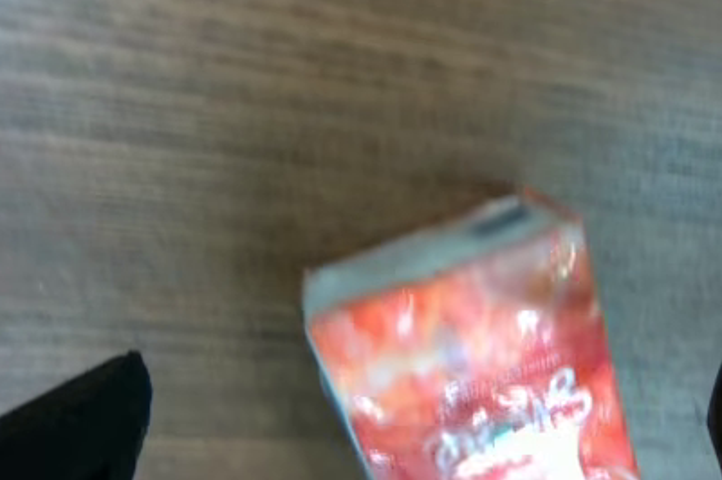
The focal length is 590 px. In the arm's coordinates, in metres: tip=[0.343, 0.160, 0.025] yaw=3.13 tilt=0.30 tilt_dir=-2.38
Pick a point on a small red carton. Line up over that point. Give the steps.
Small red carton: pixel (462, 345)
Spot straight below the gripper: (425, 377)
Error right in the image: about 0.007 m
Error up in the image: about 0.005 m
Image right, in the arm's axes = (cos(yaw), sin(yaw)) = (cos(3.13), sin(3.13)) = (-1.000, 0.012)
Image up, in the arm's axes = (-sin(yaw), cos(yaw)) = (-0.012, -1.000)
Move = error right * image right + error up * image up = 0.007 * (-1.000, 0.012) + 0.005 * (-0.012, -1.000) = (-0.007, -0.005) m
New position = tip + move = (0.343, 0.160) + (-0.007, -0.005) = (0.336, 0.155) m
Distance to move = sqrt((-0.007)^2 + (-0.005)^2) = 0.009 m
Lined up to begin with (within 0.02 m)? 0.009 < 0.02, so yes
